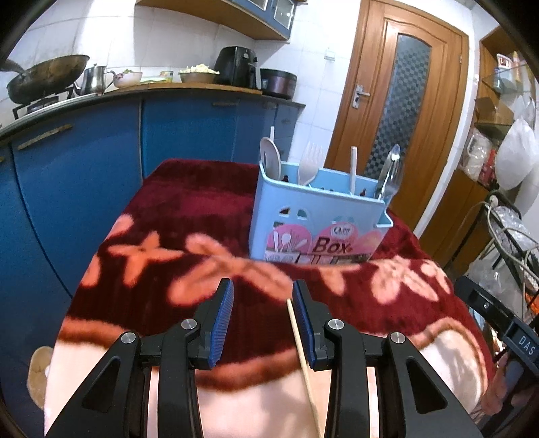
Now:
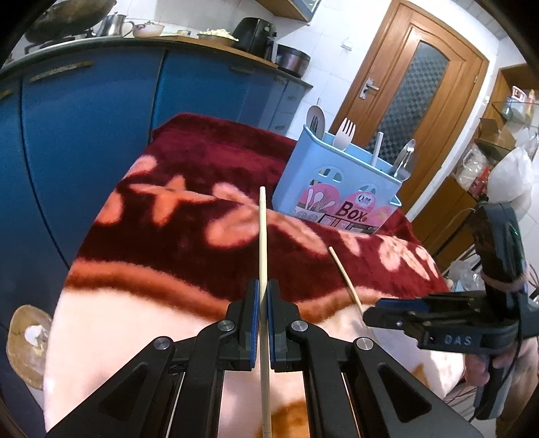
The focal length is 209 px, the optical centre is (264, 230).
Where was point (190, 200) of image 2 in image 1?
[157, 259]
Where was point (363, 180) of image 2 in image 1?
[335, 211]
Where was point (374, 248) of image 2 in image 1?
[365, 280]
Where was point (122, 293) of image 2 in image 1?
[98, 347]
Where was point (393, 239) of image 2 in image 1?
[392, 261]
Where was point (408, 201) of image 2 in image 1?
[420, 205]
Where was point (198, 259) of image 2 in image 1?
[159, 318]
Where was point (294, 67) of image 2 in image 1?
[282, 89]
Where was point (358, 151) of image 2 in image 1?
[333, 176]
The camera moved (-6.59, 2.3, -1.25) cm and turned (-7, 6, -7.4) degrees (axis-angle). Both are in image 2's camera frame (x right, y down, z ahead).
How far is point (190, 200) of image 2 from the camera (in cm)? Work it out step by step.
Same point in image 1: (157, 259)
Lens distortion: too large to triangulate
Depth by eye ~ 21.6 cm
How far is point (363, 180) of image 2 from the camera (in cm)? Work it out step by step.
Same point in image 1: (335, 211)
Lens distortion: too large to triangulate
Depth by eye ~ 23.1 cm
